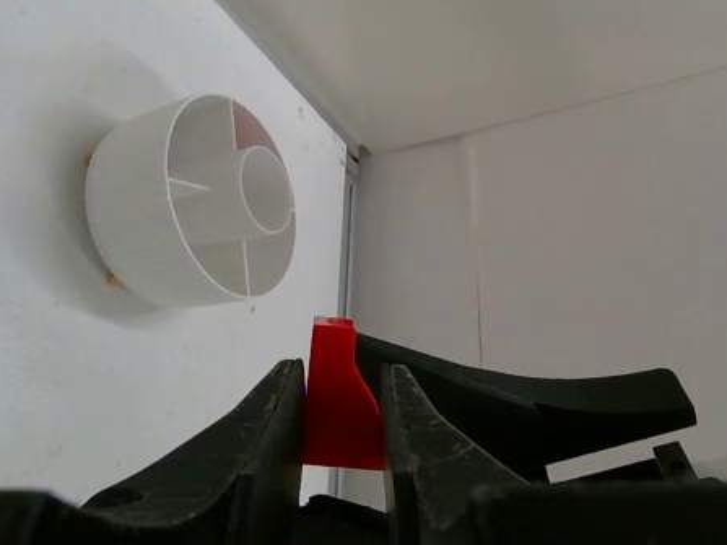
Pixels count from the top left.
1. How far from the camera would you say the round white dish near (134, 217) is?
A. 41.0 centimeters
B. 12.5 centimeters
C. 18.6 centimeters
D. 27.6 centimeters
A.
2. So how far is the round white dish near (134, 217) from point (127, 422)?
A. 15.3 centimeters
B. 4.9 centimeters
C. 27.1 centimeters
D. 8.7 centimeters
A.
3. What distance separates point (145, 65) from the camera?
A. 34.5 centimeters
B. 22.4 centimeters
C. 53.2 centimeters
C.
